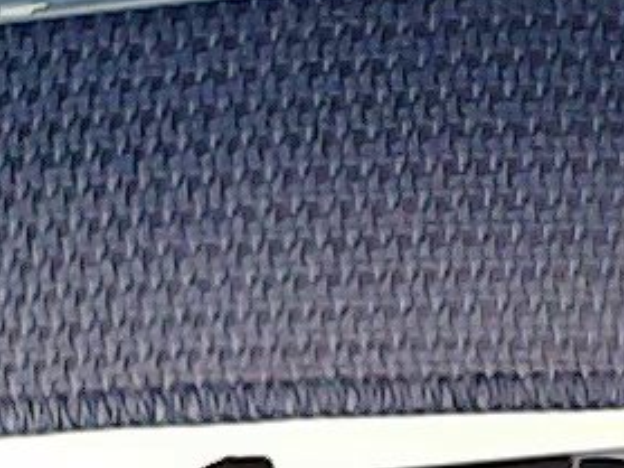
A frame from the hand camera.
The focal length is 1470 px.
depth of pixel (481, 66) = 258 mm
pixel (517, 207) depth estimate = 261 mm
camera-to-pixel (285, 146) distance = 260 mm
Euclidean pixel (258, 328)–pixel (473, 135) = 52 mm
estimated depth of pixel (258, 328) = 265 mm
depth at pixel (278, 162) = 261 mm
measured depth of pixel (473, 135) = 260 mm
